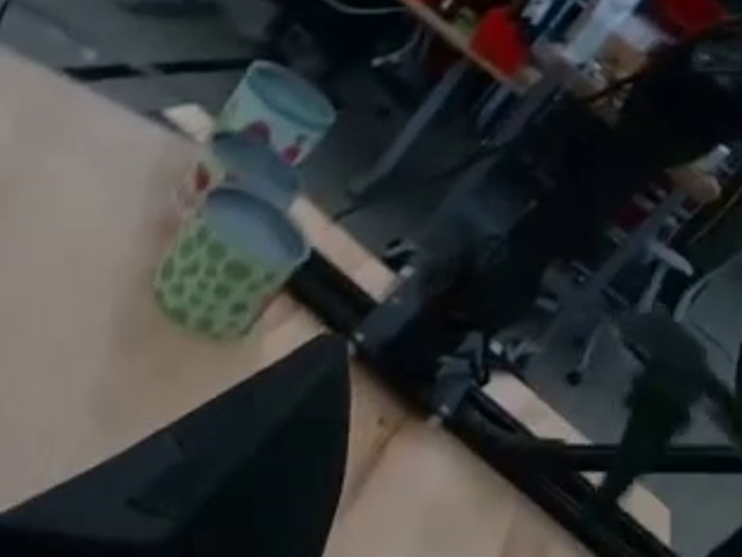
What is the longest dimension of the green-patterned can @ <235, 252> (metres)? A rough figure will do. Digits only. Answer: 0.08
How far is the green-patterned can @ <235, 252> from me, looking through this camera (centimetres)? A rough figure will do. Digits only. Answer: 39
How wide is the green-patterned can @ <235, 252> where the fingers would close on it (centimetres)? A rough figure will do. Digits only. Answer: 6
